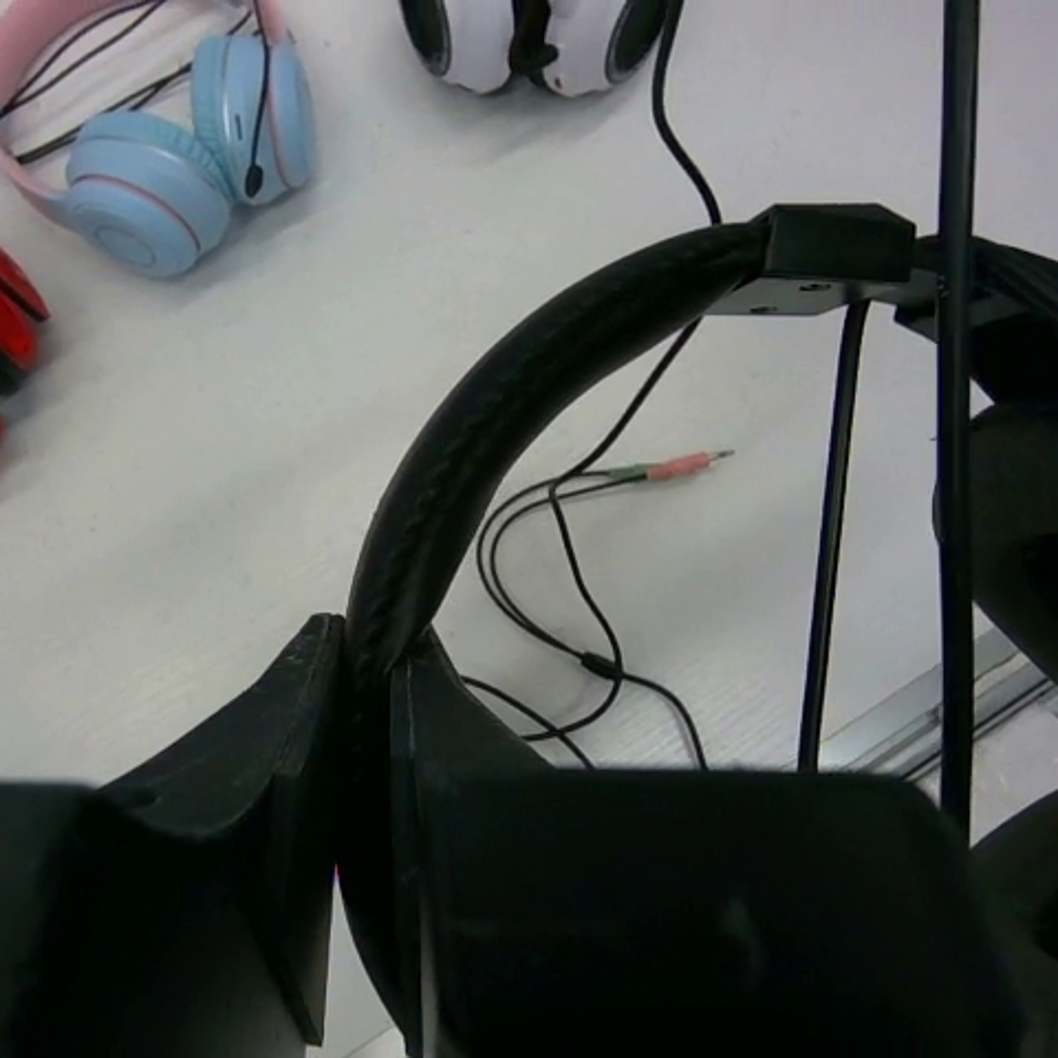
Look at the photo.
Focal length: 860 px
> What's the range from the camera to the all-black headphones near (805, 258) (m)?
~0.118 metres
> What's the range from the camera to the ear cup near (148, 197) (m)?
~0.412 metres
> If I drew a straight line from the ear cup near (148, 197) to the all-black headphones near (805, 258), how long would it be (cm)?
~36.7 centimetres
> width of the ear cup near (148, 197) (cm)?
~8.1 centimetres
